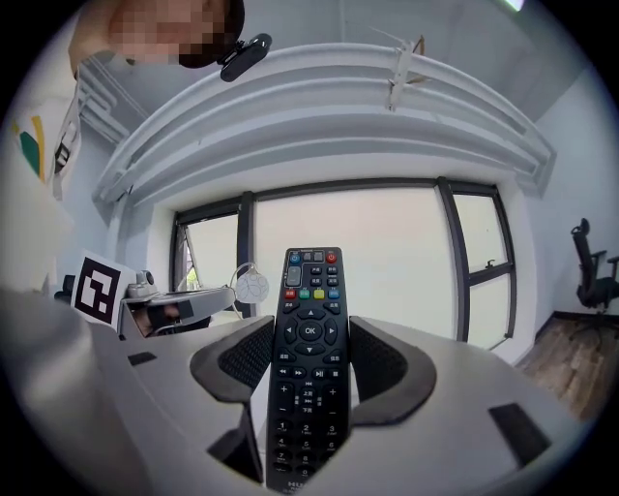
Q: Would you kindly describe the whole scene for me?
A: A fisheye view shows a gripper with dark, textured fingers around a black remote control covered in buttons. Behind it is a pale room with wide, dark-framed windows and white pipes running overhead. A person is partly visible at the upper left, and a black office chair stands on a wooden floor at the right.
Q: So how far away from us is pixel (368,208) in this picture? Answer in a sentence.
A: The camera's distance to pixel (368,208) comes out to 106.7 cm.
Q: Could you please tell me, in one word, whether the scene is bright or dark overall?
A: Bright
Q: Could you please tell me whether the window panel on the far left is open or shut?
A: The window panel on the far left is tilted open.
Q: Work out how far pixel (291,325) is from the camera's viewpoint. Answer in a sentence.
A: Pixel (291,325) has a depth from the camera of 10.0 cm.
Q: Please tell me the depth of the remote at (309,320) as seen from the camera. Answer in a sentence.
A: The range from the camera to the remote at (309,320) is 10.1 cm.
